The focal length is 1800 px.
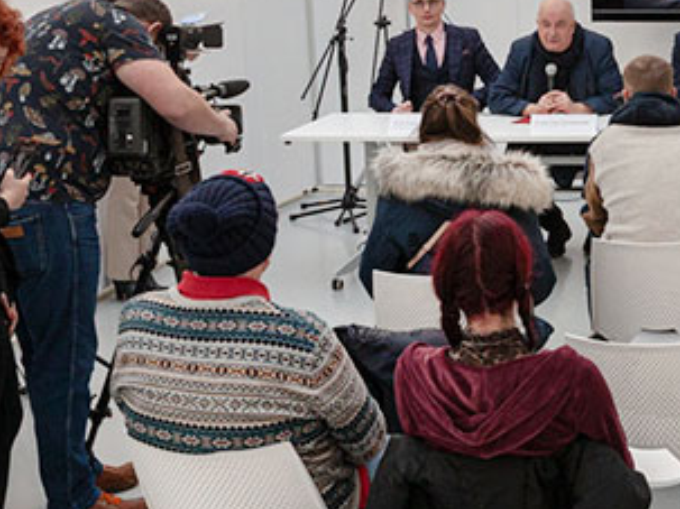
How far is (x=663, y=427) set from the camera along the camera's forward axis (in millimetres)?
4279

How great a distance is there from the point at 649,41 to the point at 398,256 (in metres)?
5.57

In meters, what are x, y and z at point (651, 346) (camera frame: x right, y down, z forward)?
(0.73, 0.22, 4.19)

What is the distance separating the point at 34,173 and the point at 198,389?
1551 millimetres

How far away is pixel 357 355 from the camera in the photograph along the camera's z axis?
4.20 meters

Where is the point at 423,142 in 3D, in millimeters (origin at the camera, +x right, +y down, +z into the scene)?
(258, -347, 5596)

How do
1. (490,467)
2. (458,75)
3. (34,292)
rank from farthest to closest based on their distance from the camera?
(458,75)
(34,292)
(490,467)

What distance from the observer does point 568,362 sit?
3.38m

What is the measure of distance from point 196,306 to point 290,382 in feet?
0.81

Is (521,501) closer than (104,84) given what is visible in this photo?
Yes

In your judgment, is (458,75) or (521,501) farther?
(458,75)

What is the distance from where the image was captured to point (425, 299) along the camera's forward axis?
204 inches

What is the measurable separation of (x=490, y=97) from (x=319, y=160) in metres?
2.59

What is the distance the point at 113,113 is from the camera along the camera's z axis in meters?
5.21

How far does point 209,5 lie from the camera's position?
975cm

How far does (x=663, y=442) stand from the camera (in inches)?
169

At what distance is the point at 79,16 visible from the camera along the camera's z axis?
5.27 meters

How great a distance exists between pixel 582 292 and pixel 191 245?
454 centimetres

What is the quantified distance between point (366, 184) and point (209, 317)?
4594 millimetres

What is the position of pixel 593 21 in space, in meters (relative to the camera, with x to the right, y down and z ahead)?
(1.50, -1.39, 10.62)

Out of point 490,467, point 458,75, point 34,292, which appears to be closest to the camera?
point 490,467

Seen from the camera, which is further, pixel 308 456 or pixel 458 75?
pixel 458 75

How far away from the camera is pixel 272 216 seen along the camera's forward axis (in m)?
3.85
